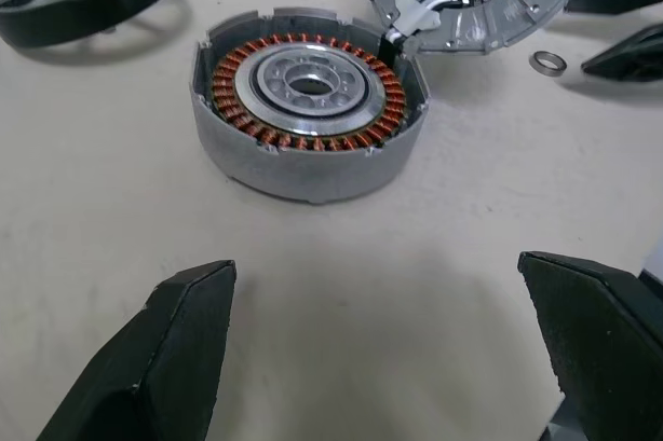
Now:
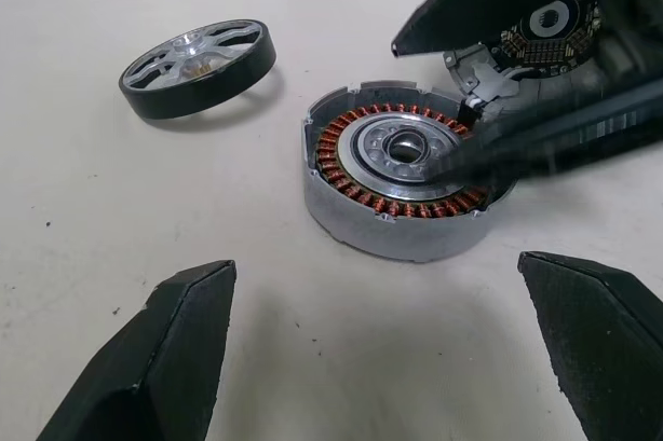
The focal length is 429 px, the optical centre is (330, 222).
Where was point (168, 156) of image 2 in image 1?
[50, 93]
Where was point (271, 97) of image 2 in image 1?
[176, 29]
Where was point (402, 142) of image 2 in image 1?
[310, 75]
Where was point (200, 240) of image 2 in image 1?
[81, 186]
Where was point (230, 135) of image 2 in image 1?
[125, 70]
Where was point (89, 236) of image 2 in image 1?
out of view
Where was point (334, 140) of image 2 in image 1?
[232, 71]
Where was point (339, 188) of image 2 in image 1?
[233, 123]
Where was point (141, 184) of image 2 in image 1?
[14, 124]
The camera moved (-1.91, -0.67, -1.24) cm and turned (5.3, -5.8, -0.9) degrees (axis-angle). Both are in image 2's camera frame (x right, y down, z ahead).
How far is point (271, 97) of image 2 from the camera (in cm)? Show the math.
Same point in image 1: (176, 29)
Lens distortion: small
With the camera's turn undone = (176, 29) rotated by (-5.3, 5.8, 0.9) degrees = (230, 78)
Parallax in x = 230 − 271 = -41 px
Pixels from centre = 230 − 330 = -100 px
Depth = (focal length × move right − pixels from centre × move ahead) ÷ parallax = (429 × (-1.91) − (-100) × (-1.24)) ÷ (-41) = (-819.39 − 124) ÷ (-41) = -943.39 ÷ (-41) = 23.0 cm
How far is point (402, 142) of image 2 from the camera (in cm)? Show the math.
Same point in image 1: (310, 75)
Lens distortion: small
With the camera's turn undone = (310, 75) rotated by (-5.3, 5.8, 0.9) degrees = (355, 118)
Parallax in x = 355 − 402 = -47 px
Pixels from centre = 355 − 330 = 25 px
Depth = (focal length × move right − pixels from centre × move ahead) ÷ parallax = (429 × (-1.91) − 25 × (-1.24)) ÷ (-47) = (-819.39 − (-31)) ÷ (-47) = -788.39 ÷ (-47) = 16.8 cm
